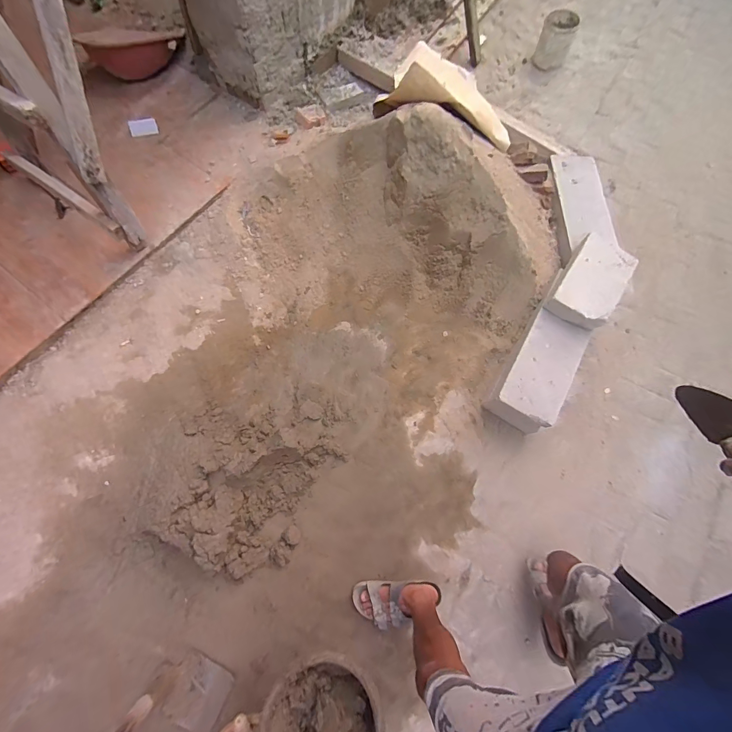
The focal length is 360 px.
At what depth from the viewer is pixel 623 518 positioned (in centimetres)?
114.1

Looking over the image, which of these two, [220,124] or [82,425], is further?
[220,124]

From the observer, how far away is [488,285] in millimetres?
1372

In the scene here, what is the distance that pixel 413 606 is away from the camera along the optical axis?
0.957 metres

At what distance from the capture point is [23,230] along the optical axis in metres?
1.261

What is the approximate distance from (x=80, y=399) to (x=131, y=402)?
0.145 m

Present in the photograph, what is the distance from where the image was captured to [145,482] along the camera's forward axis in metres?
1.131

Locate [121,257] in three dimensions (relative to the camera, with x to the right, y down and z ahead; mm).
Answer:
(-877, -389, 1278)

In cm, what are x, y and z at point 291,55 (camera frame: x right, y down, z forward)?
(-29.5, -123.1, 141.6)

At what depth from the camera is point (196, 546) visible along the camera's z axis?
1.063 meters

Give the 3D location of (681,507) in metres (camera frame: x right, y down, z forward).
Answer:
(0.998, 0.449, 1.128)

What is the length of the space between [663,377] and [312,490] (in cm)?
129.5

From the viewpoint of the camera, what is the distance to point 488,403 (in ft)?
4.061

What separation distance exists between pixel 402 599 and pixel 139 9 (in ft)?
8.478

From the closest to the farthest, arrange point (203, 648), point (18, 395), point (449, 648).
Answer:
point (449, 648)
point (203, 648)
point (18, 395)

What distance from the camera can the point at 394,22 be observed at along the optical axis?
66.15 inches

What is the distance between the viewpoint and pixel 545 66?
1.840 meters

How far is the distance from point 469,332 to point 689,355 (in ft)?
2.549

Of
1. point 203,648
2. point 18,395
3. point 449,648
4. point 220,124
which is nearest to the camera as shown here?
point 449,648

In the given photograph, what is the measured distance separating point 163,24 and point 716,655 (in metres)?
2.430

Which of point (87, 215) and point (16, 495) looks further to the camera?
point (87, 215)

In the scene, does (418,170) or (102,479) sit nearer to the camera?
(102,479)

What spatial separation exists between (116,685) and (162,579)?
28.0cm
